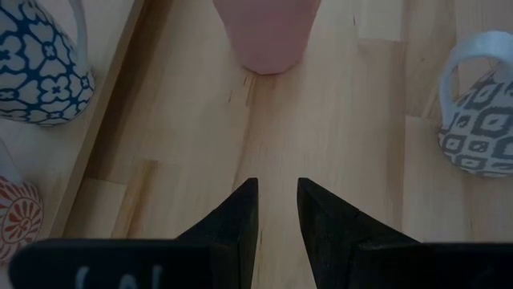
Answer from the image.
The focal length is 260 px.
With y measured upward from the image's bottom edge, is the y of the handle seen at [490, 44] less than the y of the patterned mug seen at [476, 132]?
no
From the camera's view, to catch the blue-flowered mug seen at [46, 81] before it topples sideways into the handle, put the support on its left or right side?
right
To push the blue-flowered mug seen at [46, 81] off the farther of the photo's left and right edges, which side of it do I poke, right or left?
left
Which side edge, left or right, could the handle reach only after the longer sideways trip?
left
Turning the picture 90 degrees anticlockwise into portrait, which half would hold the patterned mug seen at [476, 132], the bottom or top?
top
